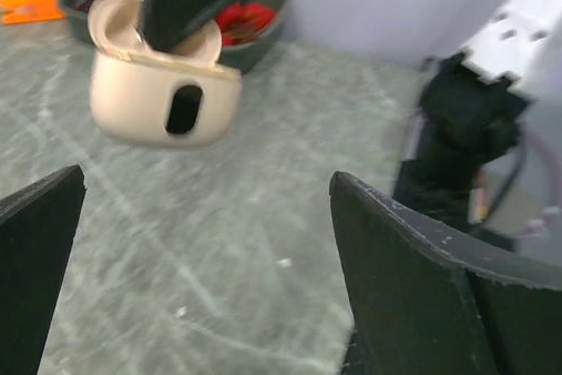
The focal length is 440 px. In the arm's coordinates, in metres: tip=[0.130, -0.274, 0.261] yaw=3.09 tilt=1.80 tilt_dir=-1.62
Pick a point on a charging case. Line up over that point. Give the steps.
Charging case: at (152, 98)
Going straight down, the gripper lands: below the image
Offset right in the image ≈ -0.017 m
Offset up in the image ≈ 0.005 m
Image right, in the arm's axes = (cos(yaw), sin(yaw)) = (cos(3.09), sin(3.09)) = (-0.999, 0.052)
Image up, in the arm's axes = (-sin(yaw), cos(yaw)) = (-0.052, -0.999)
Move = offset right * image right + offset up * image up = -0.017 * (-0.999, 0.052) + 0.005 * (-0.052, -0.999) = (0.017, -0.006) m
Goal = tip + move = (0.130, -0.274) + (0.017, -0.006) = (0.147, -0.280) m
Length of the move = sqrt(0.017^2 + (-0.006)^2) = 0.018 m
Lined up already (within 0.02 m)? 0.018 < 0.02, so yes
